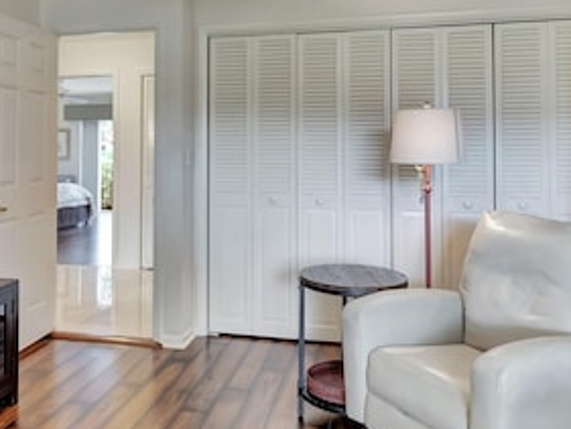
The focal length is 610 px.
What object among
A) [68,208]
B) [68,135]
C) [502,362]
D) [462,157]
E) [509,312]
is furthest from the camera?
[68,135]

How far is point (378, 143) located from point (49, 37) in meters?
2.16

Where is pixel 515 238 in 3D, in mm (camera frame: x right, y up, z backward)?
(911, -83, -2575)

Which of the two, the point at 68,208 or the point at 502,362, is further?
the point at 68,208

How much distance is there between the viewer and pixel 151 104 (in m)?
5.82

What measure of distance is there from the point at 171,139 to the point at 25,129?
87 cm

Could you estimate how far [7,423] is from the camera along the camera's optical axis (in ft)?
9.01

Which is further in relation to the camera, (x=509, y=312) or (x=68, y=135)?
(x=68, y=135)

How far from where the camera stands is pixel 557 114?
141 inches

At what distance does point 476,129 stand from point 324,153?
0.90 metres

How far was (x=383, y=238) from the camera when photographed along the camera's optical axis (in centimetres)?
382

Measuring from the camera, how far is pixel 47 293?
3886 mm

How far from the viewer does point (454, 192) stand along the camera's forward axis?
147 inches

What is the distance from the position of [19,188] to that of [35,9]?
1193mm

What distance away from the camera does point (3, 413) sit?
284cm

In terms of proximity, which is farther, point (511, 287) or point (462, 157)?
point (462, 157)

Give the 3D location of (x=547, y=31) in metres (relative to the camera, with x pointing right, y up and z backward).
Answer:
(1.49, 1.06, -3.54)

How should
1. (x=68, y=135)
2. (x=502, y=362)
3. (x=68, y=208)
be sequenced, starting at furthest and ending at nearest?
(x=68, y=135), (x=68, y=208), (x=502, y=362)

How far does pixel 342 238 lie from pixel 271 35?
1356 mm

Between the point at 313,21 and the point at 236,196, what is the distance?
1.21m

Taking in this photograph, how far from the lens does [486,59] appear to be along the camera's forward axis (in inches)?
142

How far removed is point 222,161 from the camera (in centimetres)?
393

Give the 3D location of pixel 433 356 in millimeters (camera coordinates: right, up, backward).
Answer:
(532, -506, -2372)
